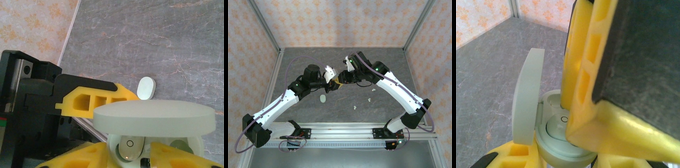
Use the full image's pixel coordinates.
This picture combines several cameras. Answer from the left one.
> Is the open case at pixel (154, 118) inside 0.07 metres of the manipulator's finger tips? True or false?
true
